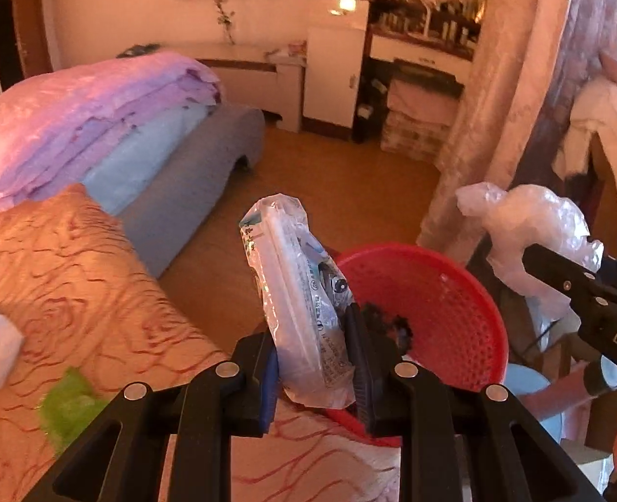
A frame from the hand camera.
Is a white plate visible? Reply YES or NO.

NO

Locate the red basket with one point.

column 451, row 307

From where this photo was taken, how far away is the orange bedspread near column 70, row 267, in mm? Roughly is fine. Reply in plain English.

The range from the camera to the orange bedspread near column 70, row 267 is 211mm.

